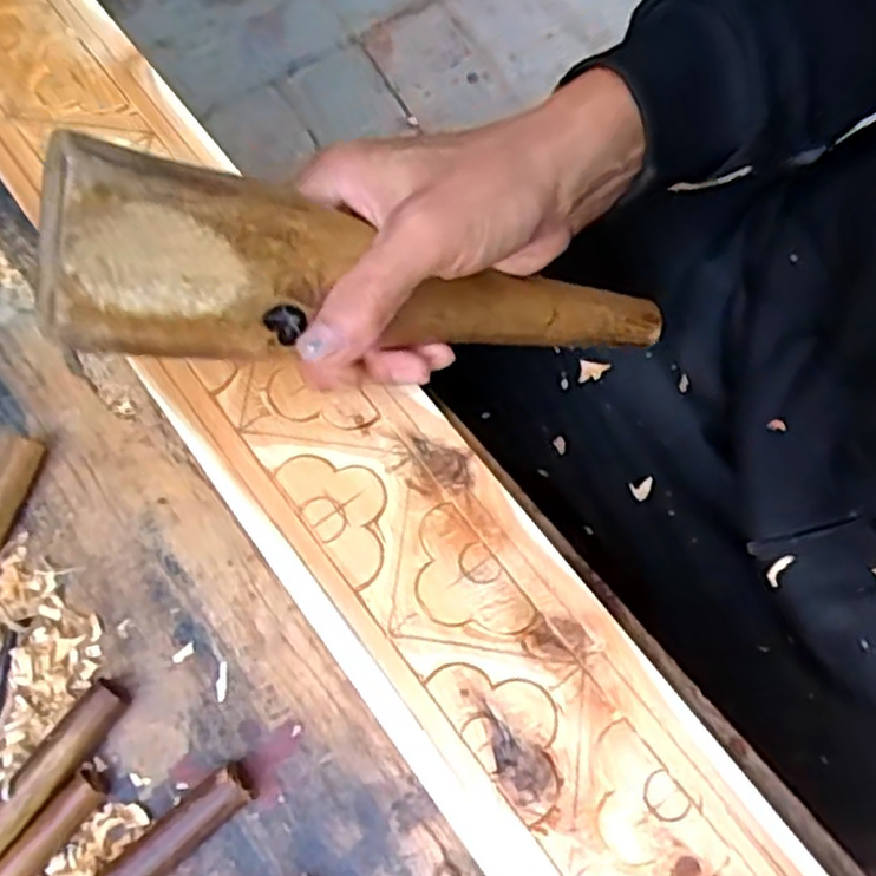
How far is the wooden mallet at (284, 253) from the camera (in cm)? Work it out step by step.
Edge pixels: (43, 178), (658, 340)
Actual span ≈ 24.9 cm
Apparent span = sqrt((658 - 43)^2 + (340 - 178)^2) = 636 px
Focal length ≈ 850 px
Distance from the camera = focal length * actual span / apparent span = 850 * 24.9 / 636 = 33.3 cm
